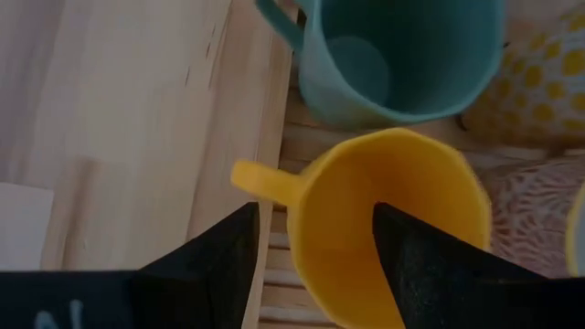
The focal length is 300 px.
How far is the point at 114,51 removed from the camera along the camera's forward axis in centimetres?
20.8

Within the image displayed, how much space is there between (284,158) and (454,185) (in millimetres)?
116

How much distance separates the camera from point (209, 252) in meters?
0.067

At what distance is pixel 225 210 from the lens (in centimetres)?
21.6

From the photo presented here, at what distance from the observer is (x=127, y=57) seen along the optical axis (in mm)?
209

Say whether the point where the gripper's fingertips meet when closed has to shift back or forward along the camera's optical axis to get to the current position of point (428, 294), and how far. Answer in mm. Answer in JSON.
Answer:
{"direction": "back", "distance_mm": 37}

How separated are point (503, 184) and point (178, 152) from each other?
211 mm

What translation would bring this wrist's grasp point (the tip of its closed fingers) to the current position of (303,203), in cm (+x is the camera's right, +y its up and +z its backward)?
(-0.7, 0.5, -1.0)

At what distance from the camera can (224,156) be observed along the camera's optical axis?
217 millimetres

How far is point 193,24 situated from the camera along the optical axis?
0.705 feet

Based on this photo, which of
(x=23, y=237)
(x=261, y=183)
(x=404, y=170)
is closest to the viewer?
(x=261, y=183)

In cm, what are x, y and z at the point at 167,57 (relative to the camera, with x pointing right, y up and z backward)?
(-9.2, 8.0, -21.2)

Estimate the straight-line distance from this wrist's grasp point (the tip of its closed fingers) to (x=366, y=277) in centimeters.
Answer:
7.4

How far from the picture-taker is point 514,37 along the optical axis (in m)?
0.215

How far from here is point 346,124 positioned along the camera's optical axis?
0.177 metres

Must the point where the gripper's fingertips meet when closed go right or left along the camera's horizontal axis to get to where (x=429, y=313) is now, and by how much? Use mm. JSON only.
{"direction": "right", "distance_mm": 23}

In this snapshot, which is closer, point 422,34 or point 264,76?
point 422,34

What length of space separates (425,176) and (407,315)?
8.8 centimetres

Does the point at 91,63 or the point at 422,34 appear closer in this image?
the point at 422,34

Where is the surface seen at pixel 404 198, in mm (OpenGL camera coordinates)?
(69, -20, -185)

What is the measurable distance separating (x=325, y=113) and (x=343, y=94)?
0.183 feet

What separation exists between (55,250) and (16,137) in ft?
0.268

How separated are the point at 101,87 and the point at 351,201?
0.641 feet

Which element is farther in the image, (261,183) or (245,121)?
(245,121)

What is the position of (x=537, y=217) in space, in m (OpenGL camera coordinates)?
(0.119, -0.024, -0.144)

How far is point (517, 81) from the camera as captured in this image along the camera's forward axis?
172mm

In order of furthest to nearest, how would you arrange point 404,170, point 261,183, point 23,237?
1. point 23,237
2. point 404,170
3. point 261,183
